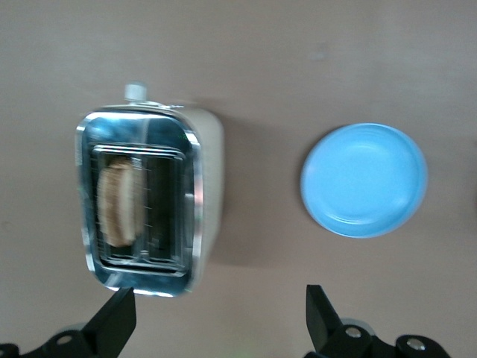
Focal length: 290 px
Measure the width of the slice from the image. -> about 5.5 centimeters
Quick question, how long is the slice? -> about 10.4 centimeters
How far is the slice from me, looking through this camera? -> about 31.4 centimeters
